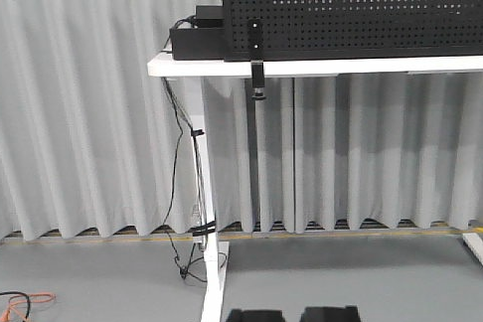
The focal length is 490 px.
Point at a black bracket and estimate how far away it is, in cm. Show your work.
Pixel: (256, 47)
Endpoints: (254, 19), (258, 99)
Apparent size = sqrt((258 - 254)**2 + (99 - 19)**2) = 80 px
Real size ~ 17.9 cm
Distance = focal length * real size / apparent size = 490 * 17.9 / 80 = 109.6 cm
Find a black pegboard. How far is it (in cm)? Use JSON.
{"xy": [302, 29], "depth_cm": 113.8}
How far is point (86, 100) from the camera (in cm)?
187.9
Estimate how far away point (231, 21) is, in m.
1.124
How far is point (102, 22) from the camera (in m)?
1.736
